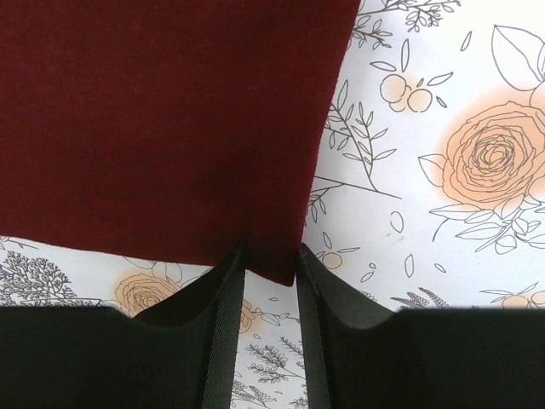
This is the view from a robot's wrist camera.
1. is the point at (216, 287) nearer to camera compared to the cloth at (161, 119)
Reply YES or NO.
YES
2. Less than 8.5 cm from the camera: is that where the point at (257, 345) is? Reply YES or NO.
NO
3. Which of the point at (409, 90) and the point at (297, 326) is at the greater distance from the camera?
The point at (297, 326) is further.
4. Could you estimate how far the point at (2, 177) is from the camera?
Roughly 14.0 cm from the viewpoint.
5. Which is more close to camera, the point at (410, 272) or the point at (374, 90)?
Pretty sure it's the point at (374, 90).
6. Give me the direct distance from the cloth at (161, 119) to the point at (374, 90).
Best guess: 7.7 cm.
